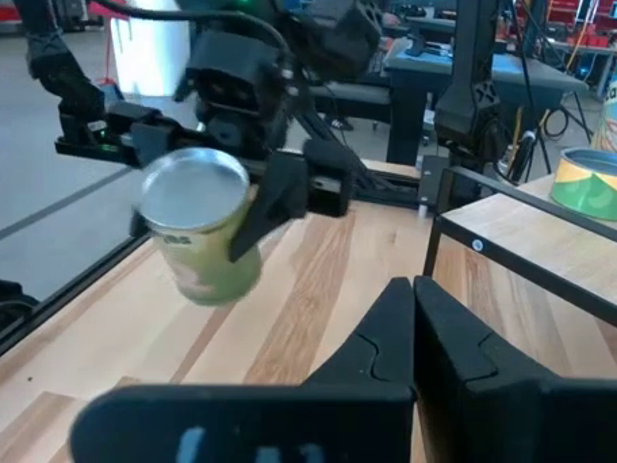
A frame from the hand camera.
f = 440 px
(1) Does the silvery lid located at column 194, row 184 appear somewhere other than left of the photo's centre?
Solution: no
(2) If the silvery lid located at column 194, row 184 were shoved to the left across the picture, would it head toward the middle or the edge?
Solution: the edge
